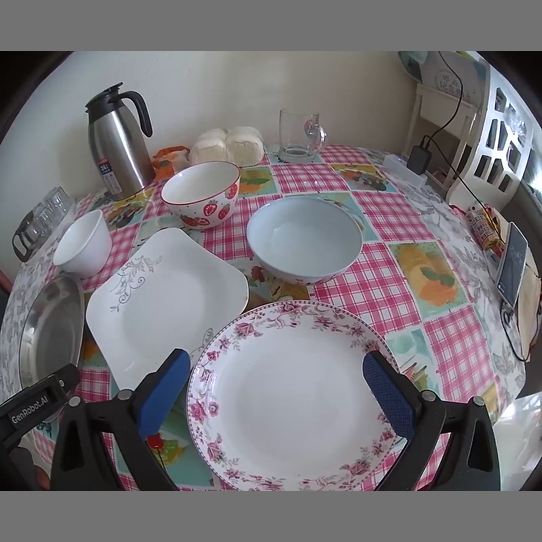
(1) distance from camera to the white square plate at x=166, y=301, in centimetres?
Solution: 21.0
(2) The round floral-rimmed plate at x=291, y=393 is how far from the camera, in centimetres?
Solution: 16.5
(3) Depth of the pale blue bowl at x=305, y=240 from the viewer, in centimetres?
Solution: 22.6
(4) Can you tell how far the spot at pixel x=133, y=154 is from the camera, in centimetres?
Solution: 29.3
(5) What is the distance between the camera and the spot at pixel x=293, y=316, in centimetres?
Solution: 18.7
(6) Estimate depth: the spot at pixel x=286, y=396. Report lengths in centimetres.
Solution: 16.4
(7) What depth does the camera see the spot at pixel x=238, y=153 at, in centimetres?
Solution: 33.6
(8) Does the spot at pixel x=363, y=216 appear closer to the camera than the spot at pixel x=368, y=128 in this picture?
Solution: Yes
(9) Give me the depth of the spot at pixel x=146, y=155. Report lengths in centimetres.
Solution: 33.2
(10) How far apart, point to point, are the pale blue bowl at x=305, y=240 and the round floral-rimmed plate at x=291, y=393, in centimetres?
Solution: 15.9
